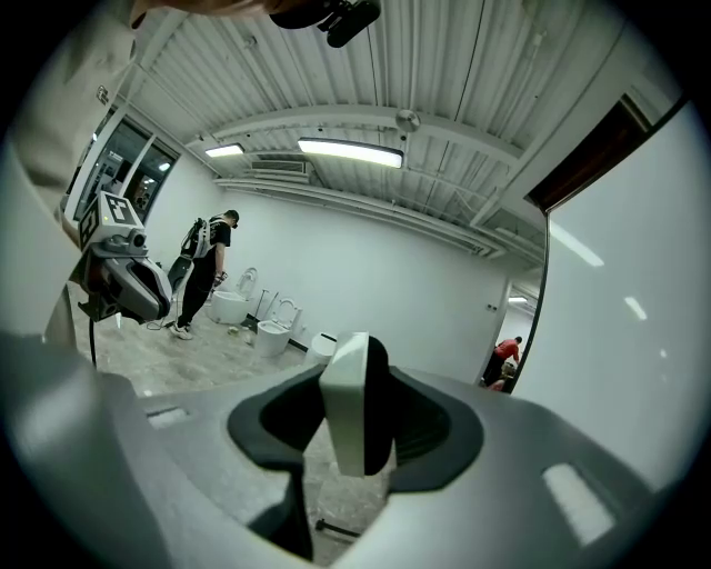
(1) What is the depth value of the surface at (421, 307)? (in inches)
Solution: 96.2
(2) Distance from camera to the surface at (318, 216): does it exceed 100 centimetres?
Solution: Yes
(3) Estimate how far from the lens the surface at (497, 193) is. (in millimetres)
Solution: 1241
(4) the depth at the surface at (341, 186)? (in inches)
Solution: 108.9
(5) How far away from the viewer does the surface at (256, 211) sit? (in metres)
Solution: 3.206
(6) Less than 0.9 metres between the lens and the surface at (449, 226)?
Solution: No
